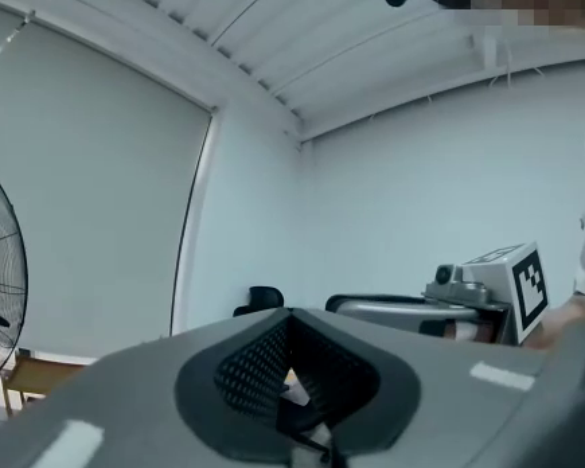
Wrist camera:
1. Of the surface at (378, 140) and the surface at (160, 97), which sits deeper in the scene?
surface at (378, 140)
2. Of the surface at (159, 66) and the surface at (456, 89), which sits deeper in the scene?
surface at (456, 89)
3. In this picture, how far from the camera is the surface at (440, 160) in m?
1.30
